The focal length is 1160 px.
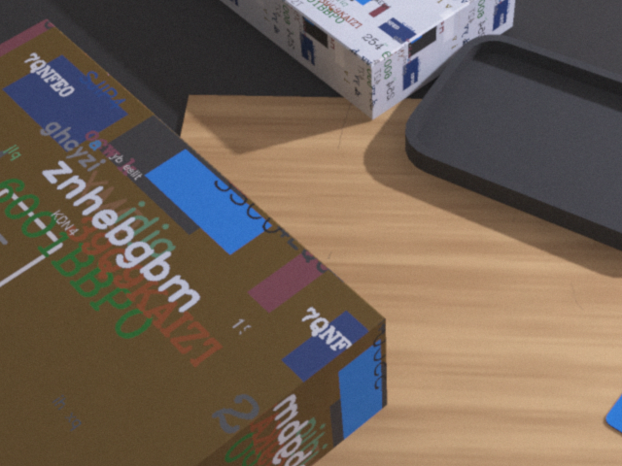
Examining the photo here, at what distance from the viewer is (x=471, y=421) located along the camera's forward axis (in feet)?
1.460

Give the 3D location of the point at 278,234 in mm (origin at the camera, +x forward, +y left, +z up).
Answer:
(430, 12, -1)

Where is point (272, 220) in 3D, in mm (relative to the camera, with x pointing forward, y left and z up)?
(434, 14, 5)

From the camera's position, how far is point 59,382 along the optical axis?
1.298ft

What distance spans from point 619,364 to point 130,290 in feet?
0.634

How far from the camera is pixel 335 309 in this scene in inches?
16.04

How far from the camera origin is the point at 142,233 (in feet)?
1.424

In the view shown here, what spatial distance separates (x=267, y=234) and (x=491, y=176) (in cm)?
12.5

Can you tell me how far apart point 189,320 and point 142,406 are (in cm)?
3.6

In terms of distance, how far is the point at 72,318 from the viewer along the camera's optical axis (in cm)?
41.2

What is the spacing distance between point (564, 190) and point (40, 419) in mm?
249

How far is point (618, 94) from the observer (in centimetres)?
54.4

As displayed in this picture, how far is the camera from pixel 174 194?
44.5cm

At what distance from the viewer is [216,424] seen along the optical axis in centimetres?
38.2

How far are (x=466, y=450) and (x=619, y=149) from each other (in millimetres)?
169

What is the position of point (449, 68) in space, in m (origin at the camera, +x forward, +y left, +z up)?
(0.550, -0.066, 0.078)

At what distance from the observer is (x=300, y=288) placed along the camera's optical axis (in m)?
0.414

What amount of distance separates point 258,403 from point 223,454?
2.0 cm
